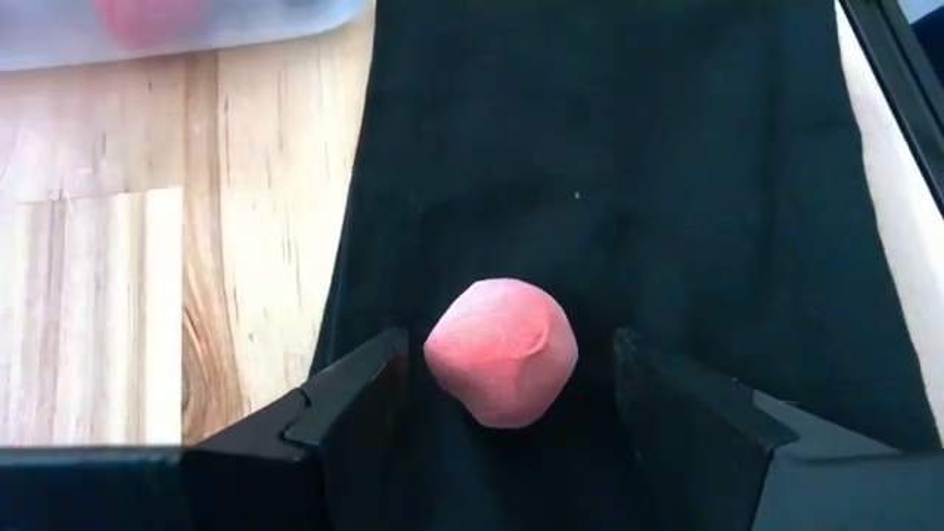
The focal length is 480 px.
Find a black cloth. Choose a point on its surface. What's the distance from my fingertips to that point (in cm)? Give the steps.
Where the fingertips would meet: pixel (519, 353), depth ≈ 11.0 cm
Black cloth: pixel (611, 149), depth ≈ 13.8 cm
Ahead = object depth - fingertip depth = 13.8 - 11.0 = 2.8 cm
Right of the fingertips ≈ 3.0 cm
Down from the fingertips ≈ -5.4 cm
Distance = √(ahead² + right² + down²) = √(2.8² + 3.0² + (-5.4)²) = 6.8 cm
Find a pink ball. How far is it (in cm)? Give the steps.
Location: (499, 348)
Edges: (453, 302), (555, 396)
Size in the image = √((555 - 453)² + (396 - 302)²) = 139 px
Real size ≈ 3.0 cm
Distance from the camera = focal length · real size / size in the image = 480 · 3.0 / 139 = 10.4 cm
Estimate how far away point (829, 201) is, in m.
0.14
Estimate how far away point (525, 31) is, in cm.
14.6
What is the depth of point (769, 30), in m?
0.15
